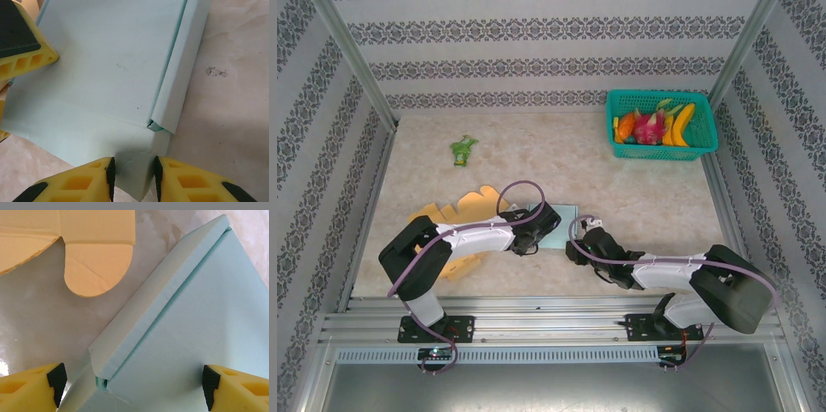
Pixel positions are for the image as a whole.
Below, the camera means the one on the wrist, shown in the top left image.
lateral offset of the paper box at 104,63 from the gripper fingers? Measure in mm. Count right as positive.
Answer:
-20
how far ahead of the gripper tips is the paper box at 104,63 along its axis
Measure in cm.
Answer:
4.1
